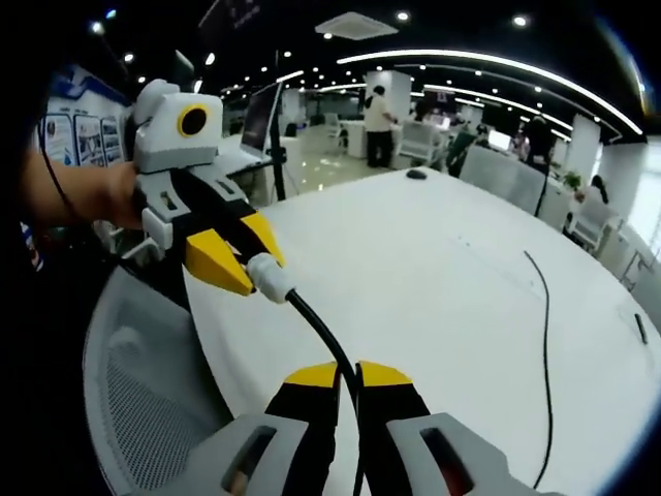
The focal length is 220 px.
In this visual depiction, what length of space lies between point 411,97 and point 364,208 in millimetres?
6387

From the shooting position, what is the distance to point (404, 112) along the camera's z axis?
472.2cm

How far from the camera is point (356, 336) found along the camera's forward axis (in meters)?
0.307

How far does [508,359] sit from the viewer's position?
0.248 metres

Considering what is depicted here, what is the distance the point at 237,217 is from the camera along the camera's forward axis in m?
0.137

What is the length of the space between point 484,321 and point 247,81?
6760 millimetres

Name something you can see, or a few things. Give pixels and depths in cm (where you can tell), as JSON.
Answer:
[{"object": "gland", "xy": [265, 278], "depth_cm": 11.1}, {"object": "mesh chair", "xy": [145, 401]}, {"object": "cable", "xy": [320, 329]}]

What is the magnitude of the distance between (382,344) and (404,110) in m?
6.181

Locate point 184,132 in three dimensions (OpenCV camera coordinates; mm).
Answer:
(-117, -94, 114)

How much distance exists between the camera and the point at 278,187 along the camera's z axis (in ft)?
2.593

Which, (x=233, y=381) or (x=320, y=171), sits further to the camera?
(x=320, y=171)

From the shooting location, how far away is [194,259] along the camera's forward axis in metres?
0.109

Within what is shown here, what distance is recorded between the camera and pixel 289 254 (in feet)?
1.509

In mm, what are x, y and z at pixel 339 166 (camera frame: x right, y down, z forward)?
(-9, -1564, 3579)

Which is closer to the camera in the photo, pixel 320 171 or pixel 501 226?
pixel 501 226

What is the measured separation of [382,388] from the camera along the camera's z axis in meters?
0.074

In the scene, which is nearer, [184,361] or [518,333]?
[184,361]

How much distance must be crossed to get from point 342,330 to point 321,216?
1.183ft
